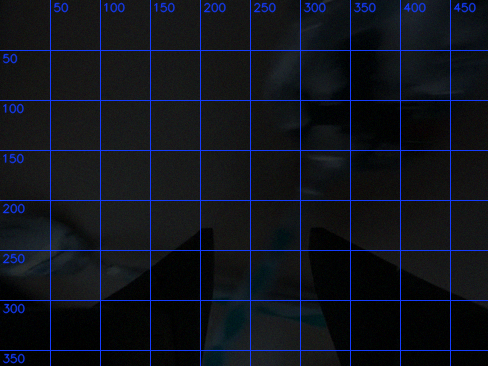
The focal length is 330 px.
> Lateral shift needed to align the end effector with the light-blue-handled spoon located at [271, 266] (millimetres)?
right 5 mm
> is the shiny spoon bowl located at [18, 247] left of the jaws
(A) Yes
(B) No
A
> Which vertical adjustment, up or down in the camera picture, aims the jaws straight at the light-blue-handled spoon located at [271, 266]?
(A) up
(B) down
B
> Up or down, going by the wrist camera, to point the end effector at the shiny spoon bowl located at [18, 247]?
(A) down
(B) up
A
